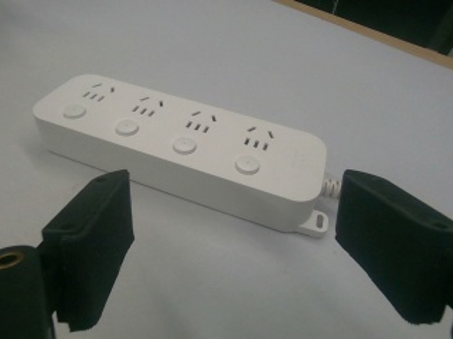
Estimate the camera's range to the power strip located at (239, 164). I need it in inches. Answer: about 7.4 inches
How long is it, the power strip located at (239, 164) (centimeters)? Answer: about 19.7 centimeters
